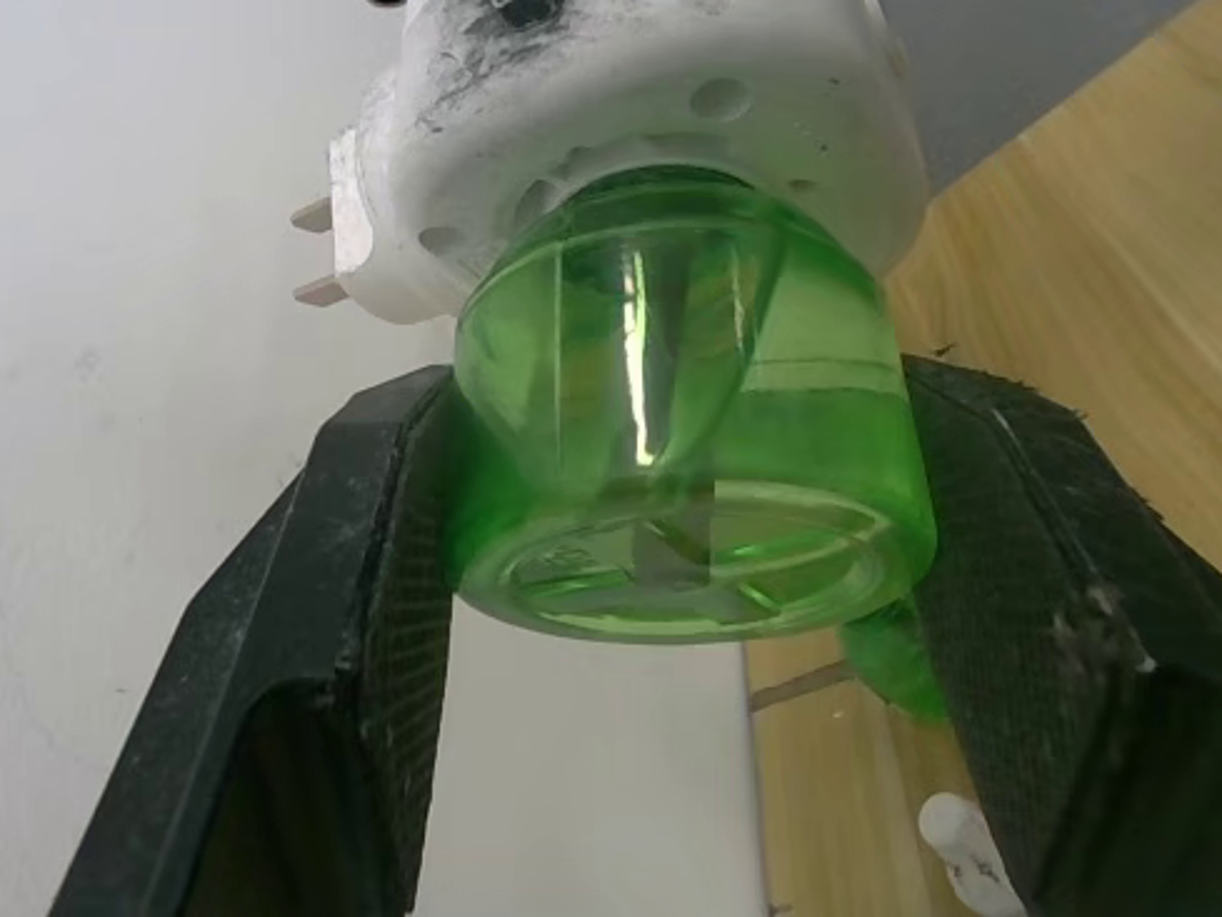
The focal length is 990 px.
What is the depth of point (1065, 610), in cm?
6.2
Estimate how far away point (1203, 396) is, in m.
0.35
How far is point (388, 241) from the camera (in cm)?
10.5
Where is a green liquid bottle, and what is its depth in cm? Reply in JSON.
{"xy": [693, 411], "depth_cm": 7.3}
